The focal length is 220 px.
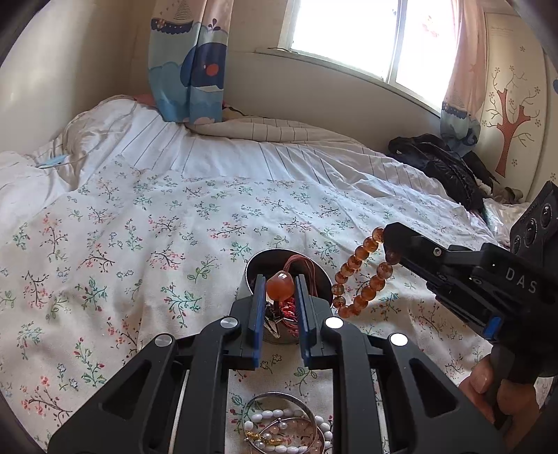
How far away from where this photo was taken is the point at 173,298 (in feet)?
0.655

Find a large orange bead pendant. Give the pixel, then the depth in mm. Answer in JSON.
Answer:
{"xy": [279, 285], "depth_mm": 122}

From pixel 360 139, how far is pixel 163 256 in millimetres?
1128

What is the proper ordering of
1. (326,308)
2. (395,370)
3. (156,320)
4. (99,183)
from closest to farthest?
(395,370), (326,308), (156,320), (99,183)

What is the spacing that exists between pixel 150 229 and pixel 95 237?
101mm

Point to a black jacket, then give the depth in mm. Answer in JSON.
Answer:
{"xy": [443, 168], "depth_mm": 741}

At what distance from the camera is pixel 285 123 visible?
2.873 feet

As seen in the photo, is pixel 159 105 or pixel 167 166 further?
pixel 159 105

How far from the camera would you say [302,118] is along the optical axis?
37.85 inches

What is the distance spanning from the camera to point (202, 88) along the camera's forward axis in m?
0.695

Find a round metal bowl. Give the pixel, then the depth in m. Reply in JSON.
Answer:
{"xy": [319, 276], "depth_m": 0.249}

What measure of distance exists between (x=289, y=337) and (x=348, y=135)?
1.093 m

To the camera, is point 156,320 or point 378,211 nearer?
point 156,320

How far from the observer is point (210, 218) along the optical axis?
0.353 meters

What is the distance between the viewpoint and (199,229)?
31.6cm

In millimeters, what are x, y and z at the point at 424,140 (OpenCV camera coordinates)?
(793, -467, 892)

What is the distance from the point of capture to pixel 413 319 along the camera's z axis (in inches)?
8.71

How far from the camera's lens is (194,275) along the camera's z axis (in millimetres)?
241

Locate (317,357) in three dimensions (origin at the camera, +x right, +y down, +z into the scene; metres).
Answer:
(0.014, 0.046, 0.066)

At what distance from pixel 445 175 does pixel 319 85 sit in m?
0.743
